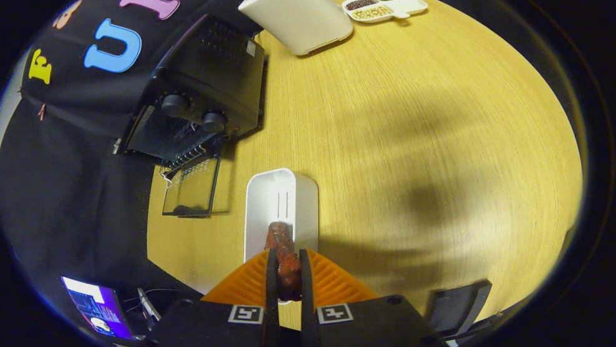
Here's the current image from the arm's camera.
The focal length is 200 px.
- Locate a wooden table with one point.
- 429,125
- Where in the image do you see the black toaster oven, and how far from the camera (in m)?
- 211,87, 0.23 metres
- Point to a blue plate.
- This image doesn't seem to have a blue plate in it.
